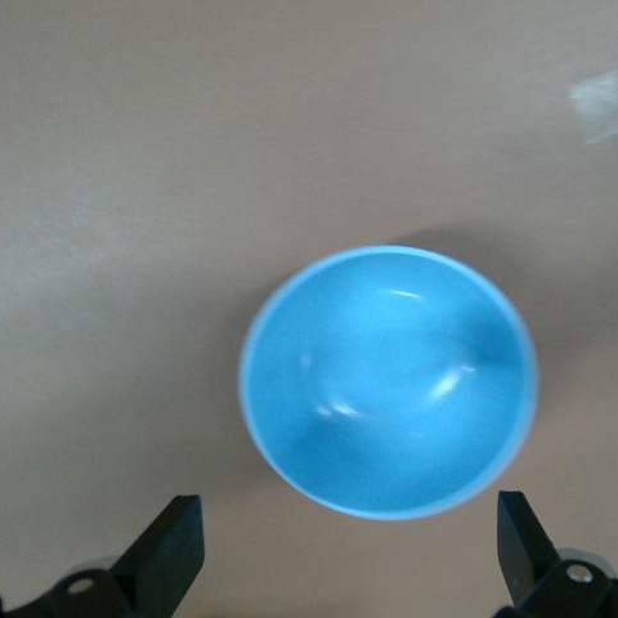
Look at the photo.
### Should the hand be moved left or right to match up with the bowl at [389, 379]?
right

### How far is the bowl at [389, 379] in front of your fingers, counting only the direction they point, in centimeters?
roughly 11.1 centimeters

